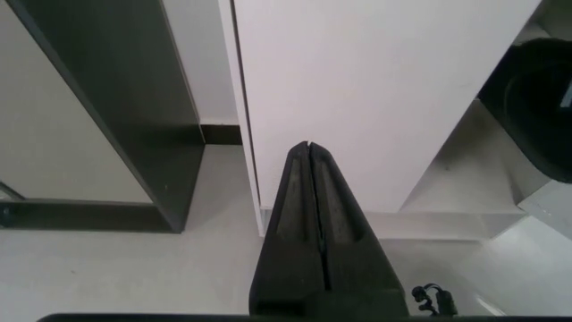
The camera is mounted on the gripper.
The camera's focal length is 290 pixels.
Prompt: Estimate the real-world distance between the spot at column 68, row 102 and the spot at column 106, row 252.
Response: Just about 40.3 cm.

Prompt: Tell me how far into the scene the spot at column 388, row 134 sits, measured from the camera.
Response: Approximately 37.5 cm.

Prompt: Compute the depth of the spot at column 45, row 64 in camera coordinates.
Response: About 30.5 cm.

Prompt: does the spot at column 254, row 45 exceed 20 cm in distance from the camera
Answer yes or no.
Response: yes

